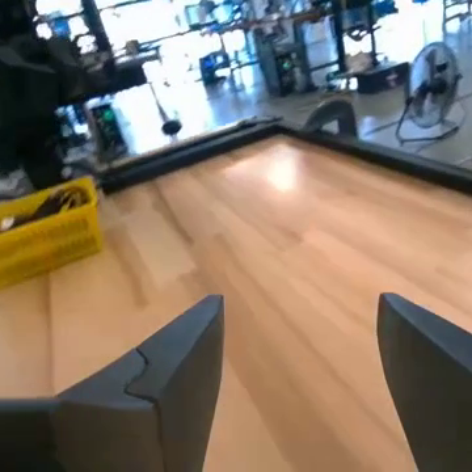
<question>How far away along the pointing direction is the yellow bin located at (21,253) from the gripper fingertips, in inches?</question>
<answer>around 12.0 inches</answer>
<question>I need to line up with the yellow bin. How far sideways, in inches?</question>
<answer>left by 10.2 inches</answer>
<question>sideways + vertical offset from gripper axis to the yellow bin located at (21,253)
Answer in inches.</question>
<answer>left by 10.2 inches / down by 4.4 inches</answer>
